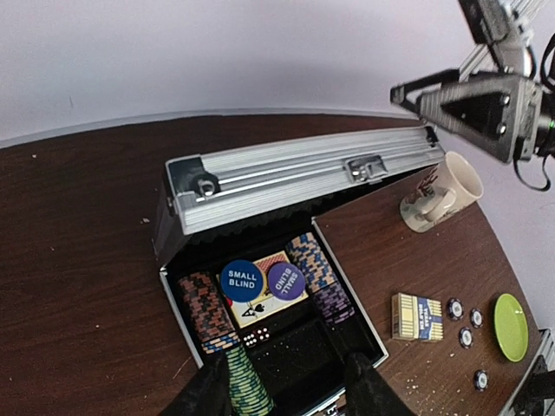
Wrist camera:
<question>Checking: how far is the surface at <66, 20> from my camera right now in cm? Reply in plain English.</question>
<answer>The depth at the surface at <66, 20> is 23.0 cm.</answer>
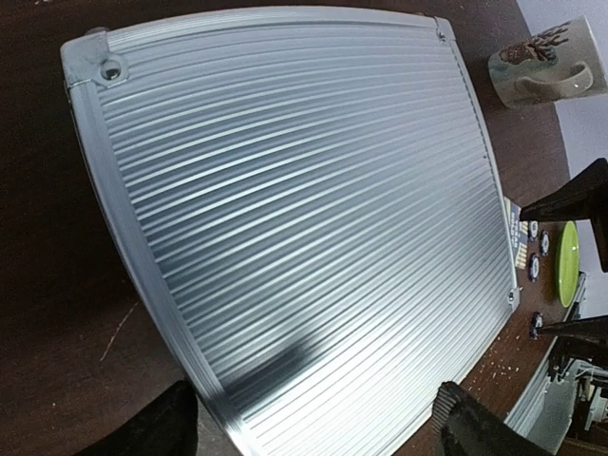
<question>Checking: how far is the surface at <482, 315> from my camera right now in cm? Reply in plain English.</question>
<answer>The depth at the surface at <482, 315> is 16.8 cm.</answer>
